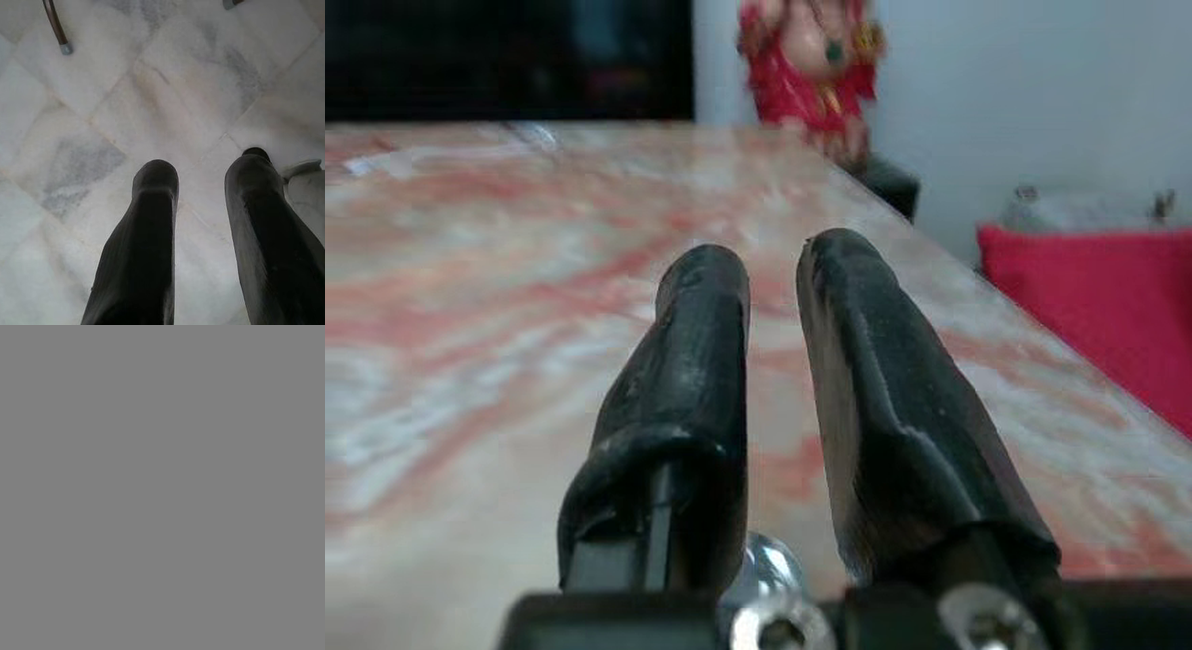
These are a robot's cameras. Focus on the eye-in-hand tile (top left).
**Question:** How far back from the lens is the spot at (53, 41)?
**Answer:** 66.0 cm

**Question:** how far apart the spot at (154, 165) and the floor at pixel (100, 102)
**Answer:** 58.2 cm

**Question:** i need the depth for the floor at pixel (100, 102)
**Answer:** 65.0 cm

**Question:** Camera-to-spot at (55, 177) range?
**Answer:** 69.2 cm

**Question:** Could you estimate how far the spot at (49, 34) is from the camera?
**Answer:** 66.1 cm

**Question:** As seen in the photo, which lies farther from the camera: the spot at (214, 129) or the spot at (154, 165)?
**Answer:** the spot at (214, 129)

**Question:** Can you tell how far the spot at (115, 94) is from the camera?
**Answer:** 64.1 cm

**Question:** Determine the distance from the spot at (49, 34) to the spot at (254, 72).
**Answer:** 47.6 cm

